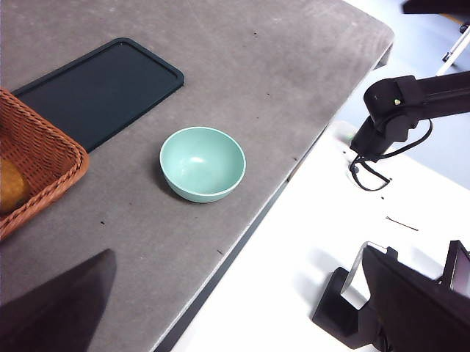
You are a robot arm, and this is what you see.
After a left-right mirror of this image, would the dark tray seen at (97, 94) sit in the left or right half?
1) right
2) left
1
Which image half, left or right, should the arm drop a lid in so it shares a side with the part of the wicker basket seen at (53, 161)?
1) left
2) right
1
